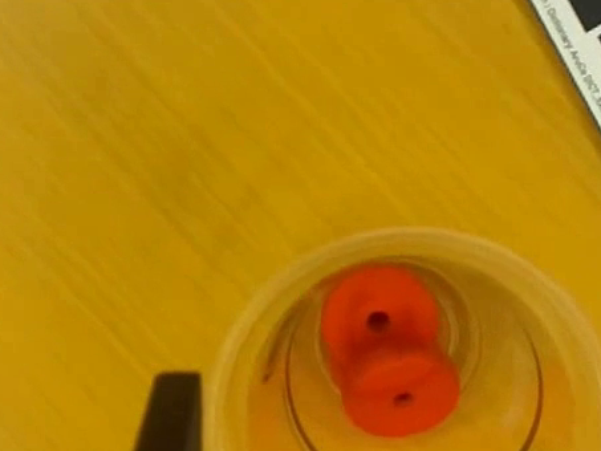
1. Guess how far the spot at pixel column 183, row 308 is from the lens. I need it in cm.
33.5 cm
2. depth from camera for the spot at pixel column 588, row 153
I need it in cm.
32.0 cm
3. What's the range from the camera to the spot at pixel column 56, row 315 (cm)?
33.9 cm
4. Give me the depth of the spot at pixel column 579, row 246. I need it in cm.
32.2 cm
5. What is the depth value of the spot at pixel column 113, row 268 (cm)?
33.6 cm
